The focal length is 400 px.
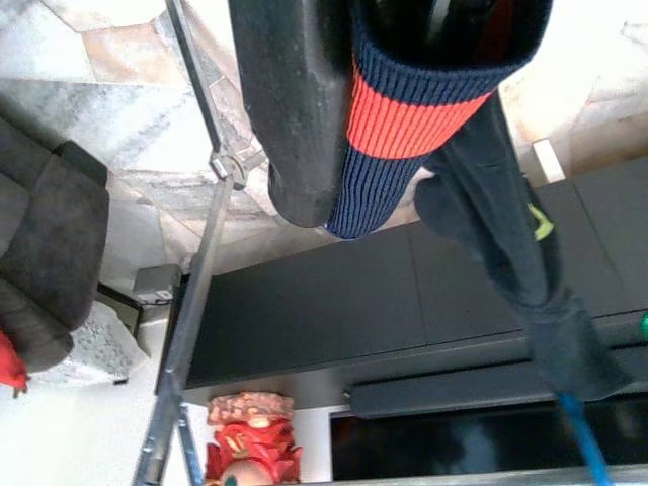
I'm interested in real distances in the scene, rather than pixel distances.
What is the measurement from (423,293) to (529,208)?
25.87 inches

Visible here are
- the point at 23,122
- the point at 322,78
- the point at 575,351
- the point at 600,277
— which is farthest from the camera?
the point at 23,122

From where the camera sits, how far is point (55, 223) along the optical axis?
0.894 metres

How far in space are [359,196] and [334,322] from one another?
891mm

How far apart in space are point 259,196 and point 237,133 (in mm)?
245

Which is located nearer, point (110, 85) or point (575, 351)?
point (575, 351)

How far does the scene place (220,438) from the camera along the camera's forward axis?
3.663 feet

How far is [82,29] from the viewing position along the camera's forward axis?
0.796m

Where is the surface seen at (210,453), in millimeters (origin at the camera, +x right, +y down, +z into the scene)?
(-325, 583, 1145)

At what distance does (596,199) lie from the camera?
2.739 ft

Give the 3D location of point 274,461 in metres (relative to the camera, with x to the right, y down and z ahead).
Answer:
(-0.128, 0.551, 1.043)

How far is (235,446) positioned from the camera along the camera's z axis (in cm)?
108.6

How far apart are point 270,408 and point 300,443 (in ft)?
0.845

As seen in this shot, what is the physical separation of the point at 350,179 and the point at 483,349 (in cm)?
84.2

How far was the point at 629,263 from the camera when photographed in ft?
2.475

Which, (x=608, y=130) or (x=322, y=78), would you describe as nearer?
(x=322, y=78)

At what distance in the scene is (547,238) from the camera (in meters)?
0.297

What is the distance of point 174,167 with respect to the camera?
1.105 meters

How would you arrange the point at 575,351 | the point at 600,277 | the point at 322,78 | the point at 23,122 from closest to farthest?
the point at 322,78 → the point at 575,351 → the point at 600,277 → the point at 23,122

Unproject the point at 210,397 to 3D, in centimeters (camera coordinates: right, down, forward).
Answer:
(-31.5, 41.2, 111.4)

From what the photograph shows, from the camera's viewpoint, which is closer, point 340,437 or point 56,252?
point 56,252

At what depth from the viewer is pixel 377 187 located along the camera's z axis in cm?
7.0
